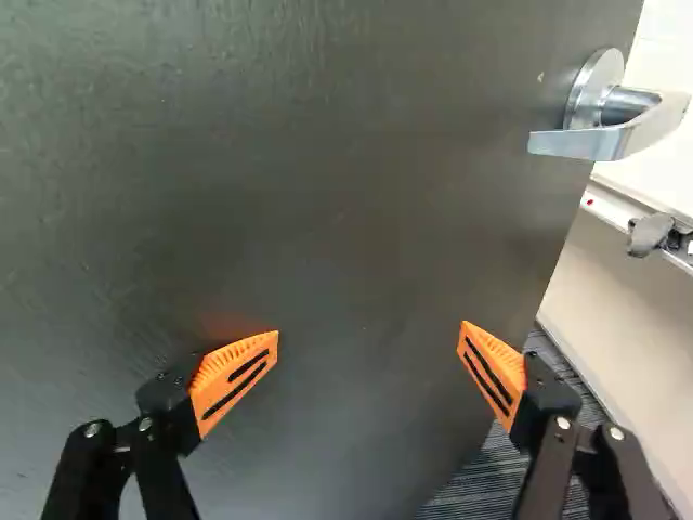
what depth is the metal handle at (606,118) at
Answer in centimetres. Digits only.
21.1
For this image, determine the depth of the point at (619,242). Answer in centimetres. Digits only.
82.5
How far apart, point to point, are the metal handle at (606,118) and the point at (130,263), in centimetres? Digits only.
34.6
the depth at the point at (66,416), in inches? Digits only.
4.7
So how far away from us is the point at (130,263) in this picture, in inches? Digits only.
4.2
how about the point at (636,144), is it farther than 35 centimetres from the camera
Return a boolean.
False
